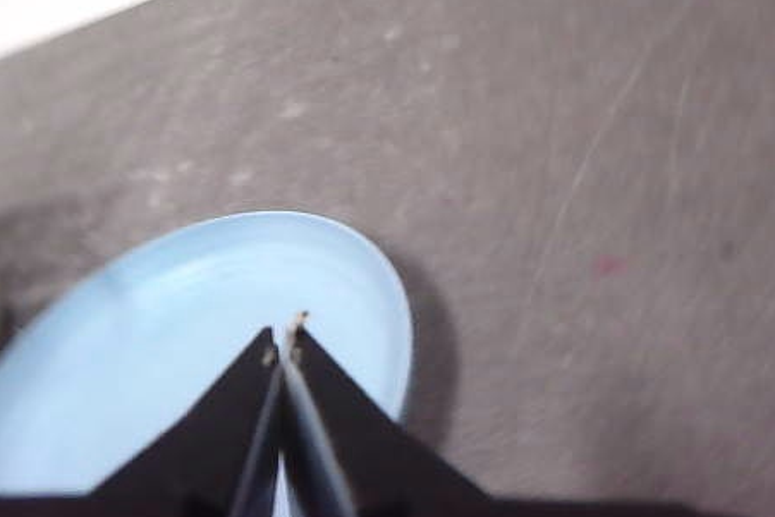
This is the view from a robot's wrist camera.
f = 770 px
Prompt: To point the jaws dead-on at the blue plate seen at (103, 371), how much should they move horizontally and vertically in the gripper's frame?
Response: left 0.081 m, down 0.129 m

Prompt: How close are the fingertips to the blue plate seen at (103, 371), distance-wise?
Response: approximately 0.238 m

